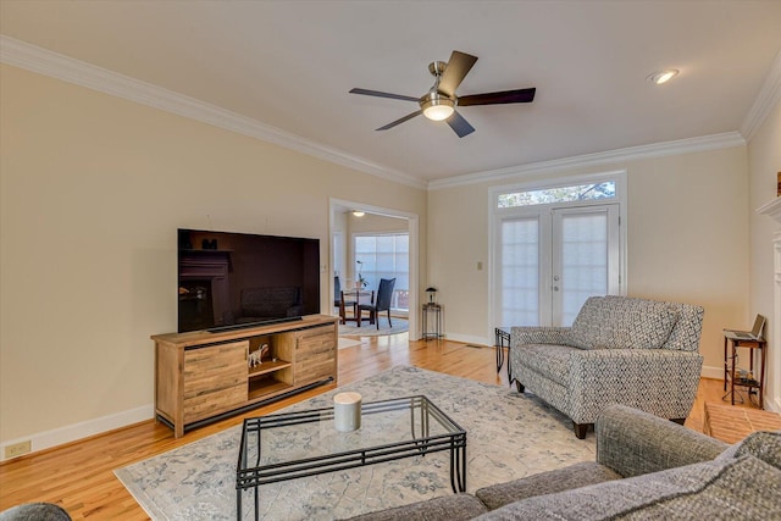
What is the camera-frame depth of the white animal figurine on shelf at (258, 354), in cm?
321.7
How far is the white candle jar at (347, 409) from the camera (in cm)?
186.9
